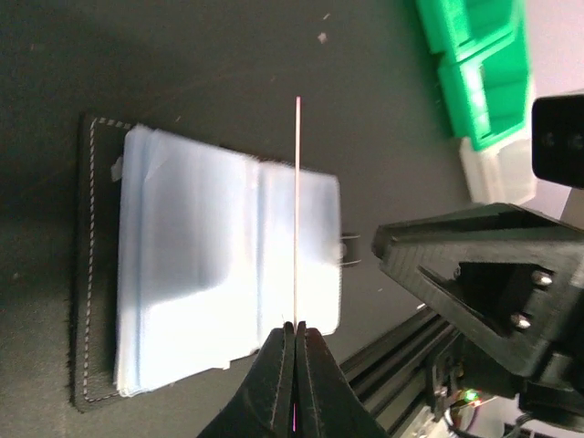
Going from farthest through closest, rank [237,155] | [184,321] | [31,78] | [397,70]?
[397,70] > [237,155] > [184,321] > [31,78]

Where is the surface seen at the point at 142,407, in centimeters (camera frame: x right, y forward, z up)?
(-5.8, 13.8, -7.2)

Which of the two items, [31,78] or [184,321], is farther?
[184,321]

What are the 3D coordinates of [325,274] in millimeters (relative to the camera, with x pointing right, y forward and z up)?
(19, 208, -30)

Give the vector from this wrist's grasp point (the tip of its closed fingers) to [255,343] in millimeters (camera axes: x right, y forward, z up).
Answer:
(-19, 77, -26)

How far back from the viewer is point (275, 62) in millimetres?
202

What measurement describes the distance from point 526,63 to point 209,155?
1.766 feet

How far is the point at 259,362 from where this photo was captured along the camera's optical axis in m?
0.071

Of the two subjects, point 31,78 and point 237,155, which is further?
point 237,155

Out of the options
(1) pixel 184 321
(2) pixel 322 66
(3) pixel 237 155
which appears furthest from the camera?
(2) pixel 322 66

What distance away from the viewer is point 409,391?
0.334m

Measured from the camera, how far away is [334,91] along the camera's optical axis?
248 millimetres

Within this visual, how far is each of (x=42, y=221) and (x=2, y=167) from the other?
19 mm

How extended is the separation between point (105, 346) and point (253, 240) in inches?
2.94

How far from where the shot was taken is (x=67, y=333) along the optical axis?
119mm

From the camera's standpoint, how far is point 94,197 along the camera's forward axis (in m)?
0.125

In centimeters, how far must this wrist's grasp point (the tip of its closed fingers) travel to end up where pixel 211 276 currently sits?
6.6

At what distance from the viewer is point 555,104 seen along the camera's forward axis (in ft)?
0.547

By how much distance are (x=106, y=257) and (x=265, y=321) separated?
81 millimetres

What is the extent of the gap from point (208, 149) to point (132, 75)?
0.130ft

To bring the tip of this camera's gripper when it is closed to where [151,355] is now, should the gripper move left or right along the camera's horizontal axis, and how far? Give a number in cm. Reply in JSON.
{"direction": "left", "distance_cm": 5.1}

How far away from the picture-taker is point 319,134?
0.234 m

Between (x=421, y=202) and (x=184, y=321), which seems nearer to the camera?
(x=184, y=321)

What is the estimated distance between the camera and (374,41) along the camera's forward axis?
0.297 meters

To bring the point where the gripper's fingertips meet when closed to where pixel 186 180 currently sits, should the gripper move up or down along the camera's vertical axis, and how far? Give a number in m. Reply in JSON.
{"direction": "up", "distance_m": 0.050}

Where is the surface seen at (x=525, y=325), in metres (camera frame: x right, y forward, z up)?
(0.099, 0.152, -0.044)

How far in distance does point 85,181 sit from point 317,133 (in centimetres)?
14.5
